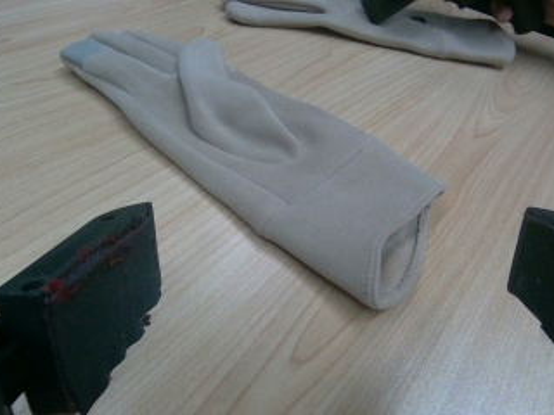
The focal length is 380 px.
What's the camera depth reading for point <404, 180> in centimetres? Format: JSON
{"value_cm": 17.9}
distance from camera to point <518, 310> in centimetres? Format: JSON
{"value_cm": 14.8}
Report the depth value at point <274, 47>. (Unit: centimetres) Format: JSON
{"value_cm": 28.9}
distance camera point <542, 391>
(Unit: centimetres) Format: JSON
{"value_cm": 12.6}
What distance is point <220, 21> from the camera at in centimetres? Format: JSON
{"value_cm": 31.5}
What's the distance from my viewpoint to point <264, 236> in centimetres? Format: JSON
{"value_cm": 16.4}
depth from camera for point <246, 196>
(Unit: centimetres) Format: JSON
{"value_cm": 17.5}
